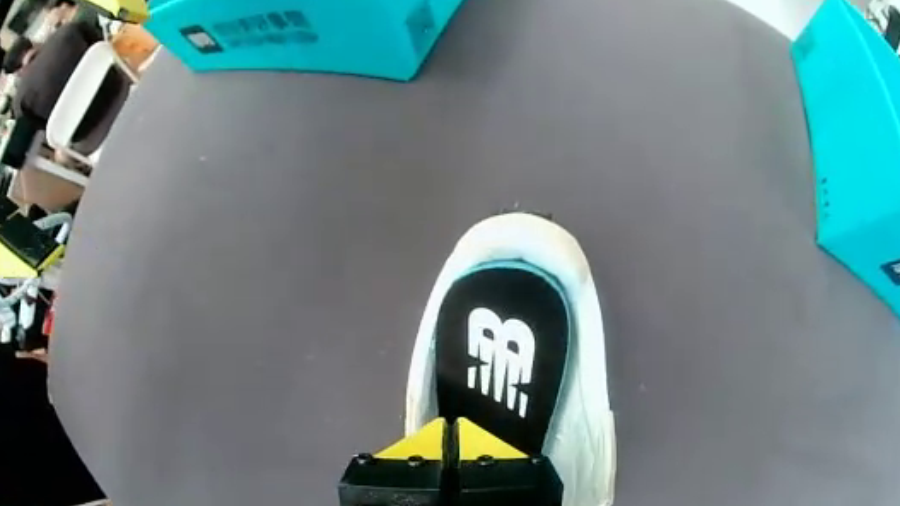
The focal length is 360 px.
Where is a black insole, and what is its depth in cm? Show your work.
Position in the image: (501, 337)
Edges: (436, 338), (564, 370)
Size in pixels = sqrt((564 - 436)^2 + (370 - 338)^2) = 132 px
Physical size: about 5.7 cm
Distance = focal length * physical size / size in pixels = 360 * 5.7 / 132 = 15.5 cm
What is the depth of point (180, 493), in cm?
25.9
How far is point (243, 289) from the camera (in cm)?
27.3
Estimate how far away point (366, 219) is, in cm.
26.4
